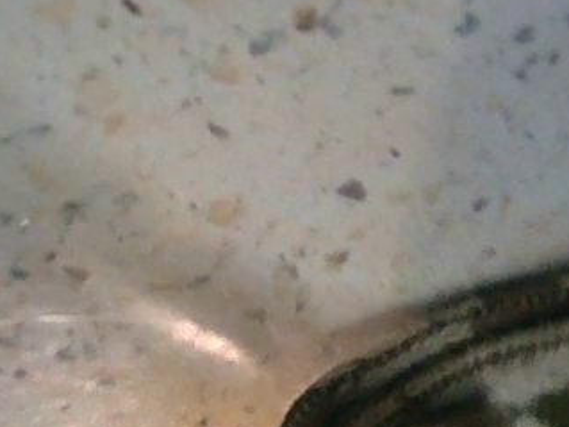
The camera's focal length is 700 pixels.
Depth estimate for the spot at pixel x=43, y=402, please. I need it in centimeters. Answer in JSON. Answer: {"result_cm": 8.1}
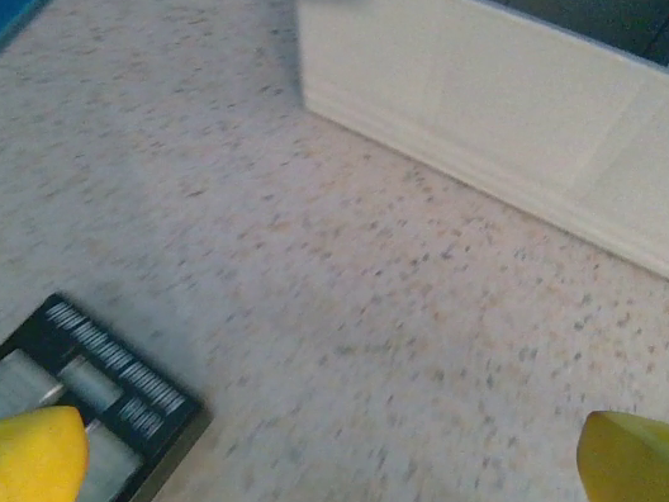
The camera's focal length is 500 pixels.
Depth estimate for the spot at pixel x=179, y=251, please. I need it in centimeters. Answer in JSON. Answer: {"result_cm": 19.4}
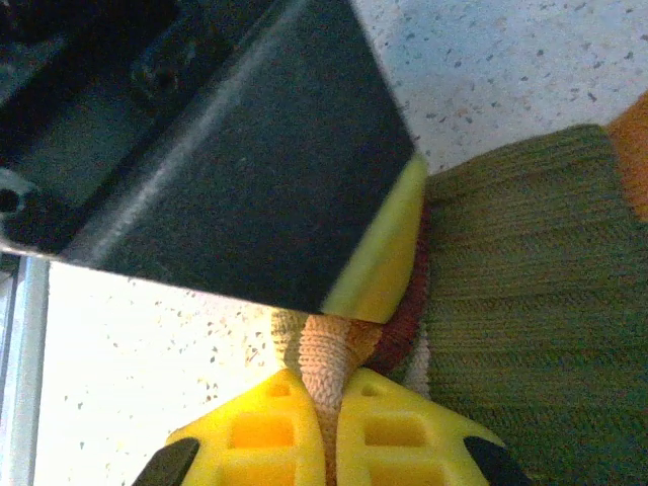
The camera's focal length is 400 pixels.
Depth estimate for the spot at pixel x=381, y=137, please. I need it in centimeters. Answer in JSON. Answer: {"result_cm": 6.5}
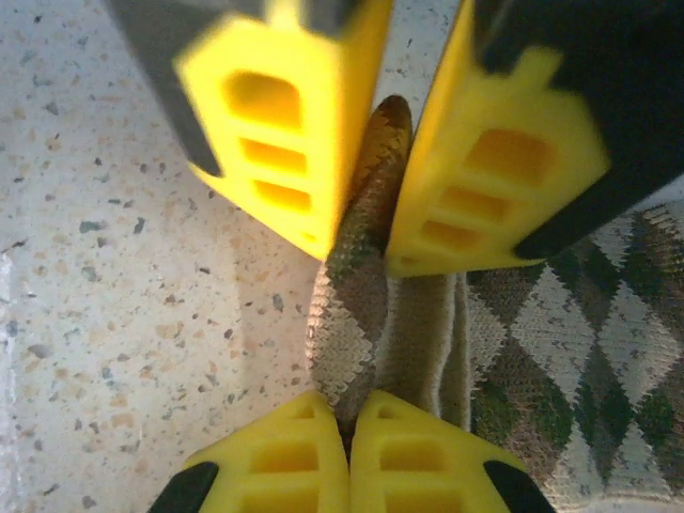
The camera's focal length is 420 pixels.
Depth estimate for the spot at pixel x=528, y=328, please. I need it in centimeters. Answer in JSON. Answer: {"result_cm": 10.9}
